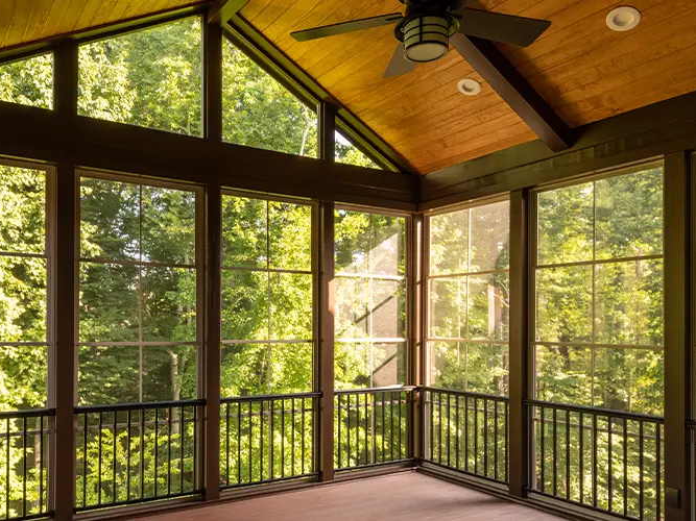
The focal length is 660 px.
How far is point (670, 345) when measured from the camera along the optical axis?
447 cm

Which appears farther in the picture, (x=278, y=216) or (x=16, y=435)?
(x=278, y=216)

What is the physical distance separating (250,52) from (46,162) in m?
2.05

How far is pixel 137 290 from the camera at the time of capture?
4.78 metres

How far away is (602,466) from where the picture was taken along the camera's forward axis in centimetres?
514

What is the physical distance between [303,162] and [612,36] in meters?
2.53

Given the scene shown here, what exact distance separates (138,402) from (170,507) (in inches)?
32.8

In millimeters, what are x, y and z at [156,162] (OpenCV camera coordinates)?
(-1453, -745, 4846)

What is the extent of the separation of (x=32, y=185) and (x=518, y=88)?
3472 millimetres

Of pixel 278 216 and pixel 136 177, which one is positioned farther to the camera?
pixel 278 216

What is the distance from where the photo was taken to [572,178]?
517cm

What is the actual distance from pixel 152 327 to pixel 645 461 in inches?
144

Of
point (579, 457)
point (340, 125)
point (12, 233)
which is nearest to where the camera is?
point (12, 233)

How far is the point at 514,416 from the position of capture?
5496 millimetres

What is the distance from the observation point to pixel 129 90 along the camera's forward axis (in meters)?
4.86

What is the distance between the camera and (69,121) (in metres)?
4.46

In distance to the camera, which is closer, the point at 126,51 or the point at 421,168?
the point at 126,51

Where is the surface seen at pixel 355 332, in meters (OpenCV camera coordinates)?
(0.05, 0.67, 6.09)

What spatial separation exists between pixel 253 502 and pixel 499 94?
3.59 m

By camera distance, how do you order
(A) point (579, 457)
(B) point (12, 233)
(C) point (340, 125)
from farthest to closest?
(C) point (340, 125) > (A) point (579, 457) > (B) point (12, 233)

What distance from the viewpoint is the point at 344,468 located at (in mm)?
5965

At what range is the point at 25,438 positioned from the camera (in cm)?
429

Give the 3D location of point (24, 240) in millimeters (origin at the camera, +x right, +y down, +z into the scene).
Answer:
(-2232, -141, 4331)
